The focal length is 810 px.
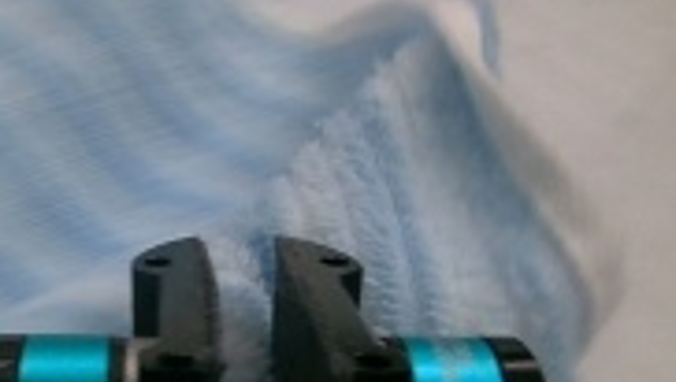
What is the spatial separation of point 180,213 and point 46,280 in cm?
3.7

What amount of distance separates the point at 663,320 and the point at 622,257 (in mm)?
17

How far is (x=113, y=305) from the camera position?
0.423 feet

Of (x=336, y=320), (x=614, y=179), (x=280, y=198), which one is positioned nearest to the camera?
(x=336, y=320)

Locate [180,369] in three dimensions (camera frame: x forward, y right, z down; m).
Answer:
(0.076, -0.015, 0.017)

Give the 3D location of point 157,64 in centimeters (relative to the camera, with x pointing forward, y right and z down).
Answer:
(17.7, -4.0, -2.8)

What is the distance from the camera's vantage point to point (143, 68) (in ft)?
0.568

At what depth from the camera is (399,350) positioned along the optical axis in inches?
3.32

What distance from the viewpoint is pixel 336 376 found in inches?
3.14

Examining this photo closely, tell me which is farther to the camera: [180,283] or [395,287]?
[395,287]

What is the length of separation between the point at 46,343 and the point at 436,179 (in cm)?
12.2

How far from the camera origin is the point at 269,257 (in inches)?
5.96

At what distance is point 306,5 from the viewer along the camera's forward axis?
0.233 m

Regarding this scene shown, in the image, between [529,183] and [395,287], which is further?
[529,183]

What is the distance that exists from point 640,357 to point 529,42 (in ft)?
0.350

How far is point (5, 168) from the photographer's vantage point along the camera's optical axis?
13.9 centimetres

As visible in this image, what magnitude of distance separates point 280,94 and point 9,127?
0.071 meters

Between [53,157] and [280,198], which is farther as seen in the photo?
[280,198]

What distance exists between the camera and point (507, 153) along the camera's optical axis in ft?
0.650

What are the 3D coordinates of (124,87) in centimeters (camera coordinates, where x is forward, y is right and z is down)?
(16.8, -4.5, -2.2)

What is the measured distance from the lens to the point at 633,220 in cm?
21.2

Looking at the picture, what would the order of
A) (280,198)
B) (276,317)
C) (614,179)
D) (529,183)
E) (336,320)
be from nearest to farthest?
(336,320) → (276,317) → (280,198) → (529,183) → (614,179)

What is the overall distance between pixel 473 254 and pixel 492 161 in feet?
0.087
